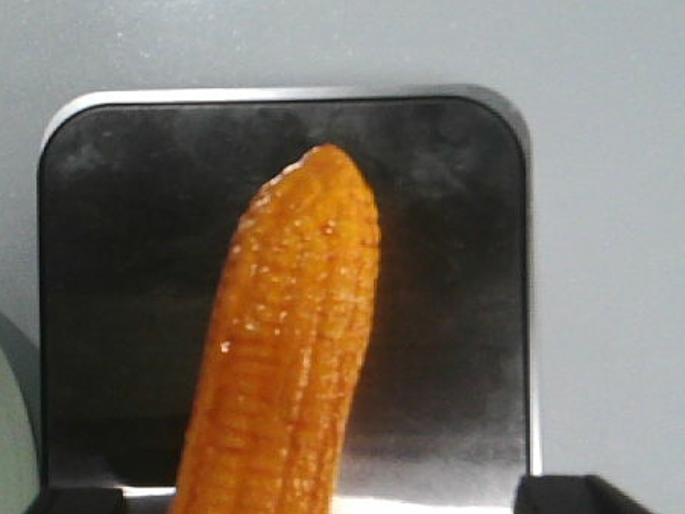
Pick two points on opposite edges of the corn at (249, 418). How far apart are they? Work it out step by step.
Physical size ≈ 3.6 cm
Edge pixels: (193, 407), (343, 438)
Size in the image = √((343 − 193)² + (438 − 407)²) = 153 px
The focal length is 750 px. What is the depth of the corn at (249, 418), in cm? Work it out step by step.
Distance from the camera = focal length × physical size / size in the image = 750 × 3.6 / 153 = 17.6 cm
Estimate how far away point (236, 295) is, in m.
0.174
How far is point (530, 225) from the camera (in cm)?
20.7
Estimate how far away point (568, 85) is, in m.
0.242
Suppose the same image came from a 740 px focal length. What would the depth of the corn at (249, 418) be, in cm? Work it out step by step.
Distance from the camera = focal length × physical size / size in the image = 740 × 3.6 / 153 = 17.4 cm
